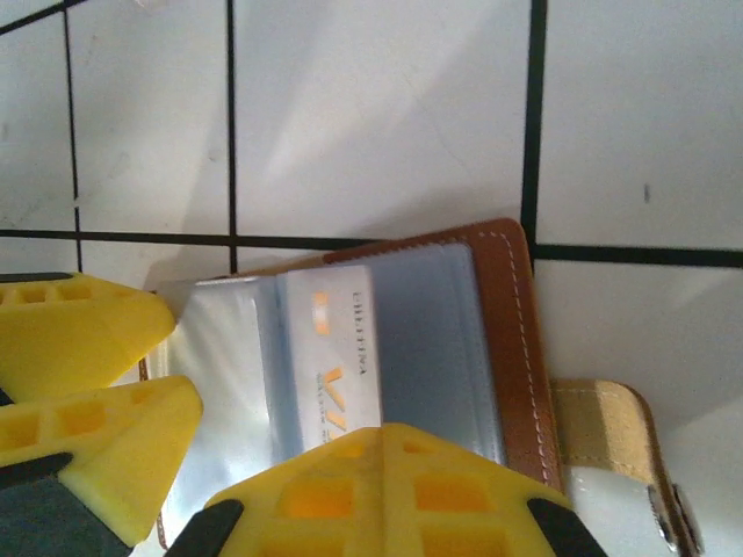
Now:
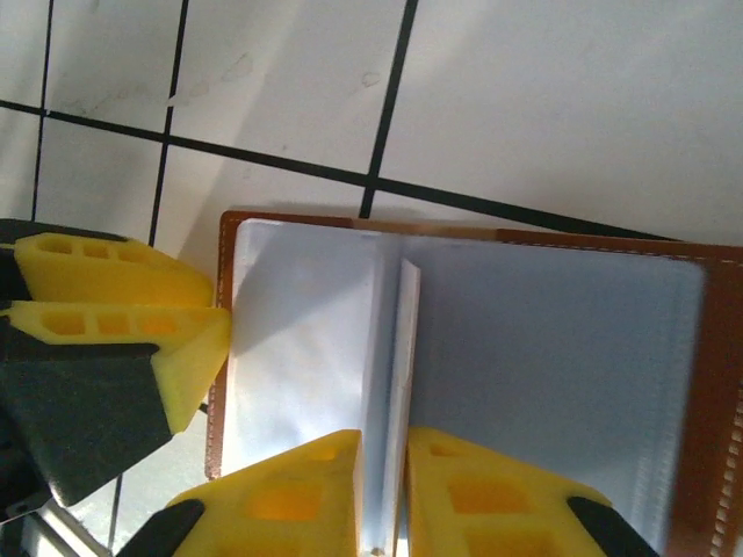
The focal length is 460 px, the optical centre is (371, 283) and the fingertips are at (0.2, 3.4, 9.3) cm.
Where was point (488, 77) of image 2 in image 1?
[296, 137]
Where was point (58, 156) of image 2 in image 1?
out of view
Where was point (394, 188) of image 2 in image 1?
[249, 242]
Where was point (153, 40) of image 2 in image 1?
[53, 155]
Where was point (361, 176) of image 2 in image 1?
[225, 238]
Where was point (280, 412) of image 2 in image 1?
[205, 452]
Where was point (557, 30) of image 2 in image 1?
[335, 90]
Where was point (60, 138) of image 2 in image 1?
out of view
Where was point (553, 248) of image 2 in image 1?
[360, 259]
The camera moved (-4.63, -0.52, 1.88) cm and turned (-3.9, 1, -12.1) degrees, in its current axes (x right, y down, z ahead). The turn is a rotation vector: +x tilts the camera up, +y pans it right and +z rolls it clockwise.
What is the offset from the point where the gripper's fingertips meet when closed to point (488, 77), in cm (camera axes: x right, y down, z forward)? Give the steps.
Match in image 1: (296, 137)
Lens distortion: small
Corrected for the turn = (296, 137) rotated by (3.9, -1, 12.1) degrees = (322, 88)
Parallax in x = 322 - 488 = -166 px
Pixels from centre = 322 - 371 = -49 px
Depth = (focal length * move right - pixels from centre * move ahead) / parallax = (460 * (-4.63) - (-49) * 1.88) / (-166) = (-2129.8 - (-92.12)) / (-166) = -2037.68 / (-166) = 12.3 cm
Right of the camera = (x - centre x) * depth / focal length = (488 - 371) * 12.3 / 460 = 3.1 cm
Down from the camera = (y - centre y) * depth / focal length = (77 - 283) * 12.3 / 460 = -5.5 cm
Offset = (right, down, depth) - fingertips = (3.1, -5.5, 12.3) - (0.2, 3.4, 9.3) = (2.9, -8.9, 3.0) cm
If I closed now, would that point be between the fingertips? no
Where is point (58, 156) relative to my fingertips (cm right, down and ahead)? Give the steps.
Match in image 1: out of view, so can't triangulate
Depth by eye ~ 22.6 cm
Right of the camera ~ -15.6 cm
Down from the camera ~ -6.3 cm
Offset = (right, down, depth) - fingertips = (-15.6, -6.3, 22.6) - (0.2, 3.4, 9.3) = (-15.8, -9.7, 13.3) cm
If I closed now, would that point be between the fingertips? no
